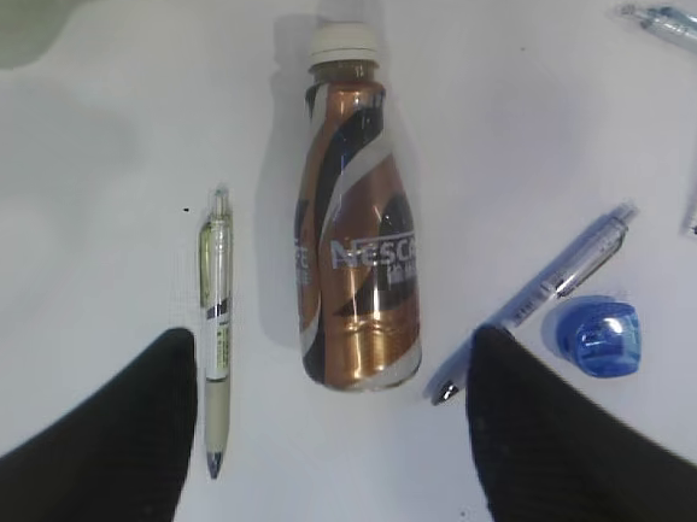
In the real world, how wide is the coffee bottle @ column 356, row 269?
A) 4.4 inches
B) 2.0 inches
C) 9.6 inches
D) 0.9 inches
B
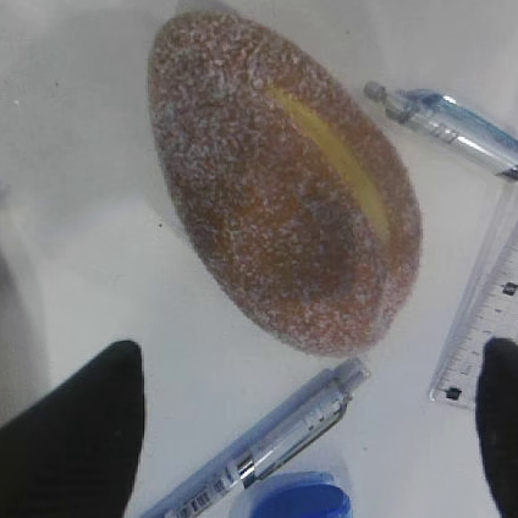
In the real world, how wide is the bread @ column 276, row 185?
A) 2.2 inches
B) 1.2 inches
A
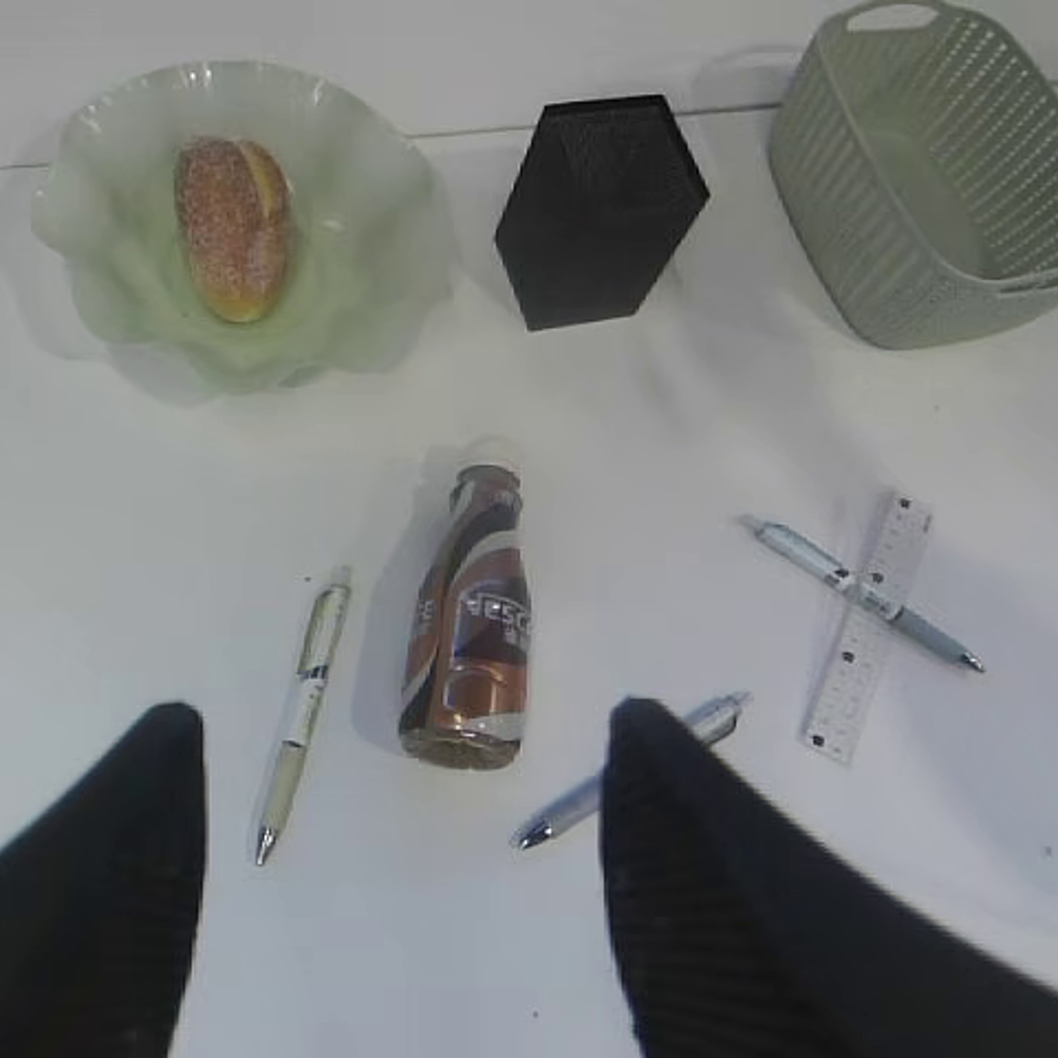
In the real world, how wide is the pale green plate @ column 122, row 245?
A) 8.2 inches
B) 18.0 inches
A
